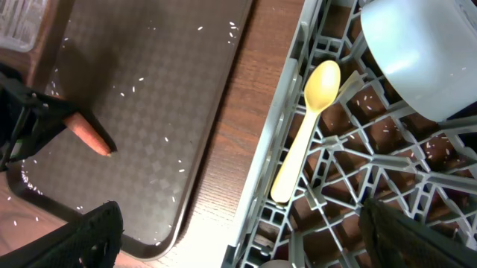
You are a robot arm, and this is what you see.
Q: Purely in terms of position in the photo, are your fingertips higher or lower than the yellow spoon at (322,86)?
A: Lower.
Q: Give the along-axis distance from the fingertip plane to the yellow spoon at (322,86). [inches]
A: 6.9 inches.
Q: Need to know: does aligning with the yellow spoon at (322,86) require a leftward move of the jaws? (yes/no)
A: No.
